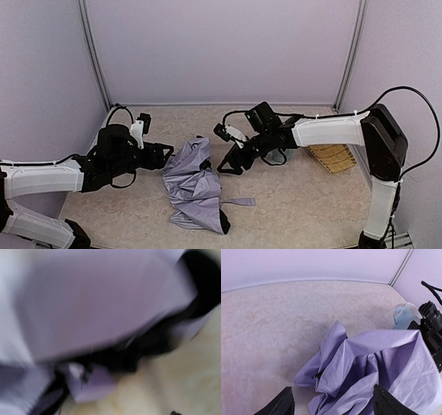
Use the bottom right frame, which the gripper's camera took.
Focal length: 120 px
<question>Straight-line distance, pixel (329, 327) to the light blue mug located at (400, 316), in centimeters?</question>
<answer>25.0</answer>
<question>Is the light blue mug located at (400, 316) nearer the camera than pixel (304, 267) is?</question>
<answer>yes</answer>
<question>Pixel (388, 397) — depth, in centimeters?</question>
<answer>7.0</answer>
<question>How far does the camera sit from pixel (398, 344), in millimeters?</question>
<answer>150</answer>
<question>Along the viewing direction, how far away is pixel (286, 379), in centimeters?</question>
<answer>22.6</answer>
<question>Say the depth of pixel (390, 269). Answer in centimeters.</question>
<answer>66.4</answer>
